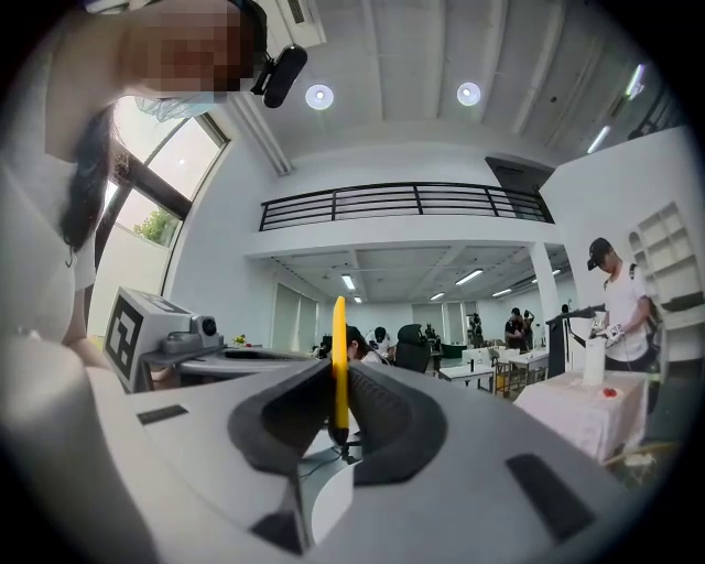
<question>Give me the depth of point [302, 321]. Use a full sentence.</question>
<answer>Looking through the camera, point [302, 321] is about 5.04 m away.</answer>
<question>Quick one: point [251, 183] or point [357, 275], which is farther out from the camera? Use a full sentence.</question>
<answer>Comparing point [357, 275] with point [251, 183], the object at greater depth is point [357, 275].</answer>
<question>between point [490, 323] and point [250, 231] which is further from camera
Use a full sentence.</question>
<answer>Of point [490, 323] and point [250, 231], the one farther from the camera is point [490, 323].</answer>
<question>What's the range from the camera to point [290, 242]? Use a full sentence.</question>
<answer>Looking through the camera, point [290, 242] is about 2.63 m away.</answer>
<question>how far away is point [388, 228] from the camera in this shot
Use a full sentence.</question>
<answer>From where the picture was taken, point [388, 228] is about 2.38 m away.</answer>
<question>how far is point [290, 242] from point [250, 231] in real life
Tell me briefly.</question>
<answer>Straight-line distance, point [250, 231] to point [290, 242]: 0.96 m.</answer>
